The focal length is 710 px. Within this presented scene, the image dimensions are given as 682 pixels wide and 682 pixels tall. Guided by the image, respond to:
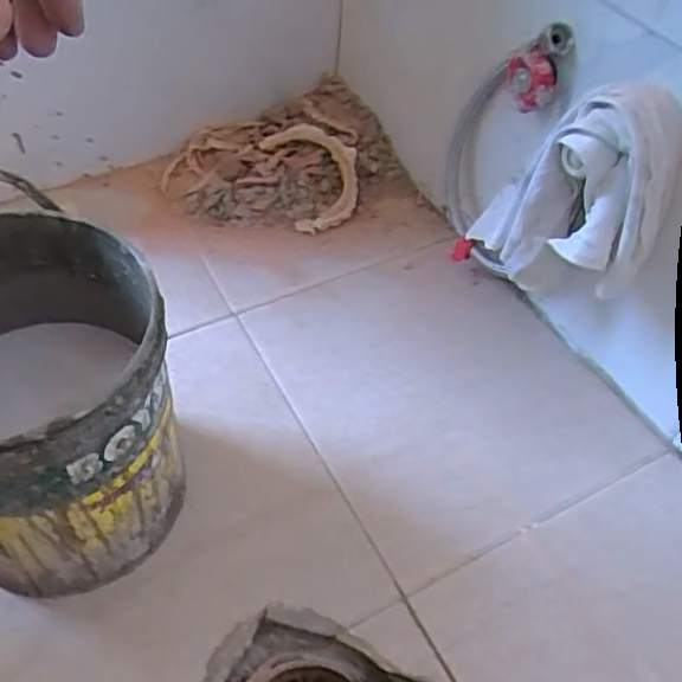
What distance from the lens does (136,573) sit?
1.686ft

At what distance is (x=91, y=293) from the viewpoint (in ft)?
1.66

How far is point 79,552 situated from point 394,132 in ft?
2.34

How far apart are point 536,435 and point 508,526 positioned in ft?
0.31

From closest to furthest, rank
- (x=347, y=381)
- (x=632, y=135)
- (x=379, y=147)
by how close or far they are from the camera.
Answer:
(x=632, y=135) → (x=347, y=381) → (x=379, y=147)

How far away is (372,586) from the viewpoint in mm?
523

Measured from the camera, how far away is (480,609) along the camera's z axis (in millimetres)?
521

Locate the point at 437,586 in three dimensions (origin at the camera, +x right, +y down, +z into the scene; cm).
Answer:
(7.1, 18.1, 52.6)

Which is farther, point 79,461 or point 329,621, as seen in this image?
point 329,621

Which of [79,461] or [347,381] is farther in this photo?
[347,381]

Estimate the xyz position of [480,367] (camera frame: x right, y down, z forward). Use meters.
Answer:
(0.129, 0.025, 0.665)

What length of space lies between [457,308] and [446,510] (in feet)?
0.73

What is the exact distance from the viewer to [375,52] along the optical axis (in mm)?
883

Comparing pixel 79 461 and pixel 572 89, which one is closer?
pixel 79 461

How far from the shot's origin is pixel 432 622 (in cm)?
51.0

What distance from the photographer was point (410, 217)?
79.2 cm

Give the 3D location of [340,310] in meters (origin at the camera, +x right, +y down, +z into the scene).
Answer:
(-0.001, -0.029, 0.692)

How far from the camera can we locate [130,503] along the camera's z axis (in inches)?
17.77

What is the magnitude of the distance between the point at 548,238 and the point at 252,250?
315 millimetres

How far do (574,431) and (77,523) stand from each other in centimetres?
41.8

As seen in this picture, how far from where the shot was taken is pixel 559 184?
533 mm

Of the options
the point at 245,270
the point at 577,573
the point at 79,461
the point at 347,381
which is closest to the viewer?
the point at 79,461

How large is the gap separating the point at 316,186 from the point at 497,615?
1.597 feet
